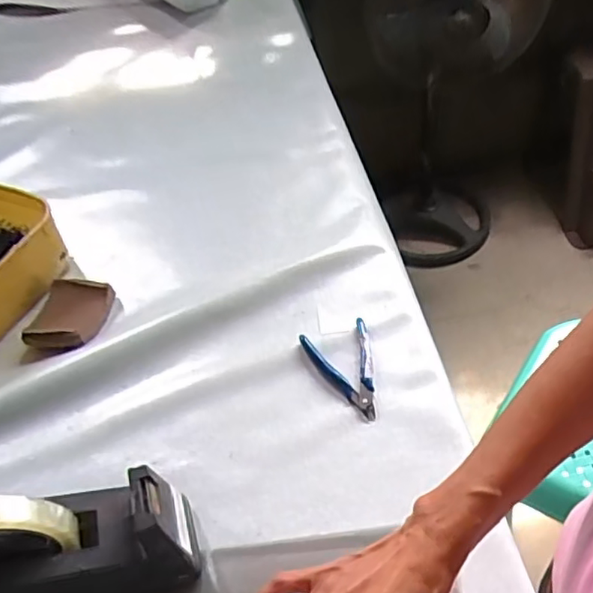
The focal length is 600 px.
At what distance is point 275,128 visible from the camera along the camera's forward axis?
0.939 metres

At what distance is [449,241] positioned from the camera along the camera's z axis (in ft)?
6.645

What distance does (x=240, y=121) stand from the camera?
3.076ft

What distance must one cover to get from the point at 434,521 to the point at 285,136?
0.681 meters

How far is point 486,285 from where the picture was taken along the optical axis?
1843mm

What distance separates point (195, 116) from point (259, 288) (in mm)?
370

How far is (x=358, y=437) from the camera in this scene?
55.1 centimetres

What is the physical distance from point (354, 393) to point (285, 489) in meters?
0.118

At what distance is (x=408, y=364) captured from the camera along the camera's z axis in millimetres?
601

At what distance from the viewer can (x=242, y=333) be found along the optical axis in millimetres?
672

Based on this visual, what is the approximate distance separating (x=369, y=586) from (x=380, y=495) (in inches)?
6.88

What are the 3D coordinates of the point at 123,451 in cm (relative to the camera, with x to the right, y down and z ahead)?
(-15.8, 15.0, 58.5)

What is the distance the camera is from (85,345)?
2.206 ft

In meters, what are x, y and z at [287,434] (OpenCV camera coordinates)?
(-0.006, 0.132, 0.565)

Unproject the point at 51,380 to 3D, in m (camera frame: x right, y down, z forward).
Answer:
(-0.239, 0.091, 0.653)

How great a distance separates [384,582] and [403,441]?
21.2 cm

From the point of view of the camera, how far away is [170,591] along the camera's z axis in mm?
471
